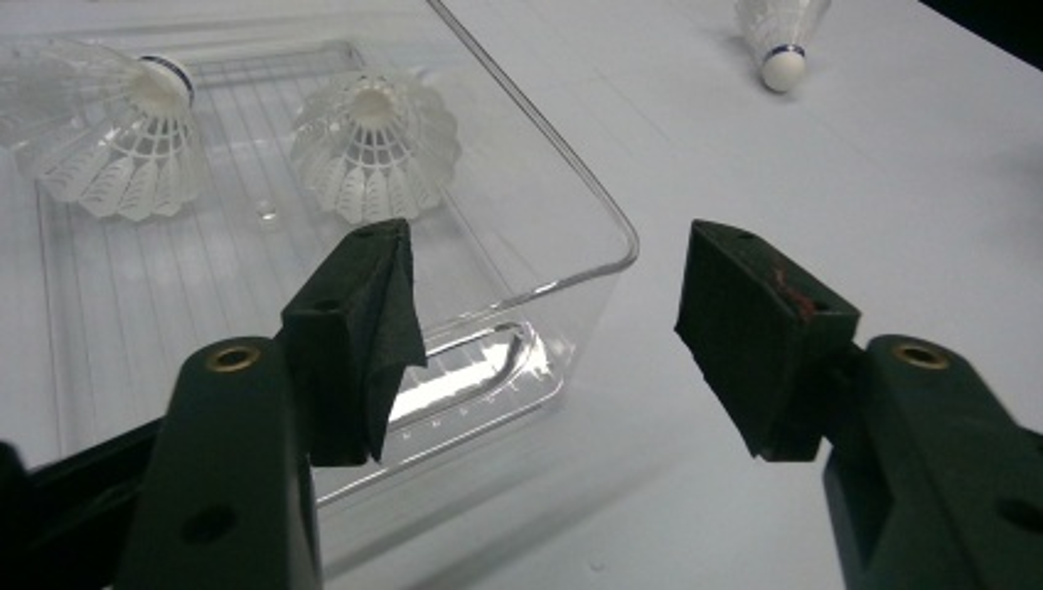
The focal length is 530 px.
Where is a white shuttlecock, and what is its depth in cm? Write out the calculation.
Location: (99, 131)
Edges: (102, 47), (102, 215)
Apparent span = 215 - 47 = 168 px
True span ~ 6.9 cm
Depth = focal length * true span / apparent span = 530 * 6.9 / 168 = 21.8 cm
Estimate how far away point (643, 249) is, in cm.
24.8
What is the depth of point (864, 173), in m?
0.324
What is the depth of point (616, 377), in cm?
20.3
